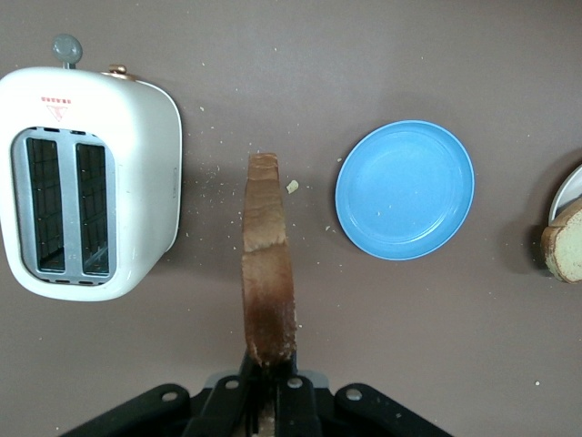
> From the spot at [459, 269], how far is the spot at [426, 29], in inches?
13.9 inches
> The spot at [290, 309] — depth, in inches?
5.1 inches
> Along the viewing direction, how far away is the spot at [459, 269], in inches?
22.0 inches
> Which is further into the scene, the spot at [406, 177] or the spot at [61, 147]?
the spot at [406, 177]
> Along the viewing direction, how far away is the spot at [153, 259], in inches?
15.7 inches
> Along the viewing direction, how far away is the spot at [426, 29], in inches?
17.9 inches
> The spot at [426, 138] is less than 10 inches from camera, true? Yes or no?
no
